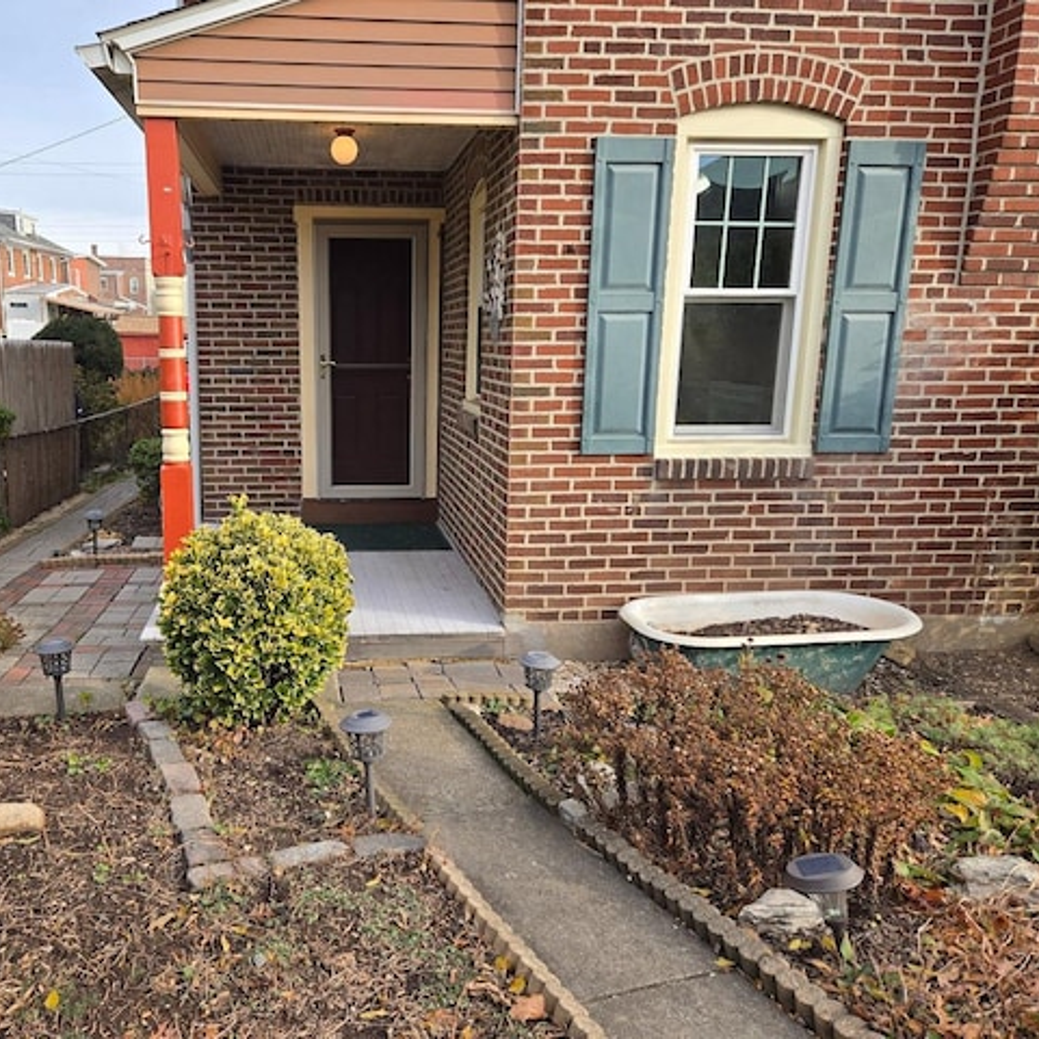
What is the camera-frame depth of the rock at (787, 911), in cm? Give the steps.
Opposite edges: (740, 922), (817, 904)
Physical span across the view ≈ 21.7 cm
Span in pixels = √((817 - 740)² + (922 - 904)²) = 79 px
Focal length ≈ 890 px
Distance from the camera = focal length × physical span / span in pixels = 890 × 21.7 / 79 = 244.5 cm
